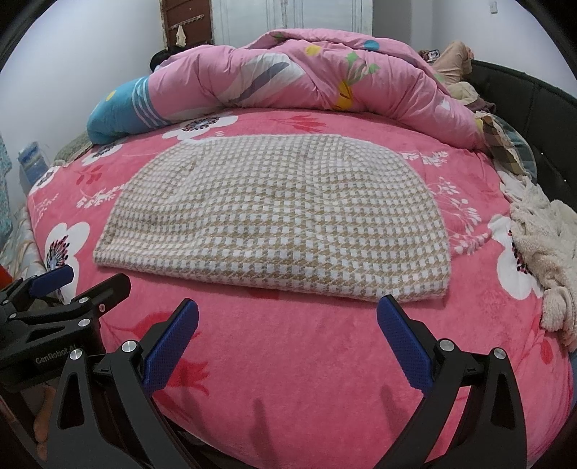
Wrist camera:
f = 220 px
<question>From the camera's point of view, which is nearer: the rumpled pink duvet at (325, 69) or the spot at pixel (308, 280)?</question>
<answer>The spot at pixel (308, 280)</answer>
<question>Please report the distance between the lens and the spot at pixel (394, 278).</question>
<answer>About 205mm</answer>
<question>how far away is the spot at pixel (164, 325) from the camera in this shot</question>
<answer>About 79mm</answer>
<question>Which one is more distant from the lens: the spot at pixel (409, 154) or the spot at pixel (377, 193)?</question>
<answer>The spot at pixel (409, 154)</answer>
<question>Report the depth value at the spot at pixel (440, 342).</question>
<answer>About 62mm</answer>
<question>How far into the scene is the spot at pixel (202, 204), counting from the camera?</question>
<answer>About 255mm</answer>
